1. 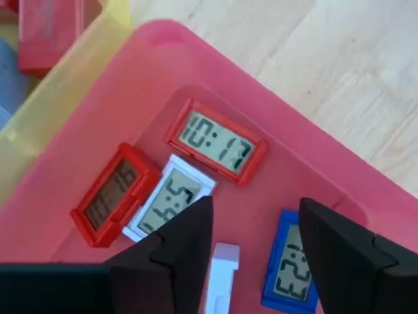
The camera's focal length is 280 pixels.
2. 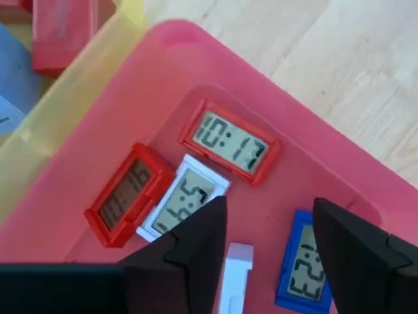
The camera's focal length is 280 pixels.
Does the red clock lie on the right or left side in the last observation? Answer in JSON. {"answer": "left"}
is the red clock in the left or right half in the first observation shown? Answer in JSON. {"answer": "left"}
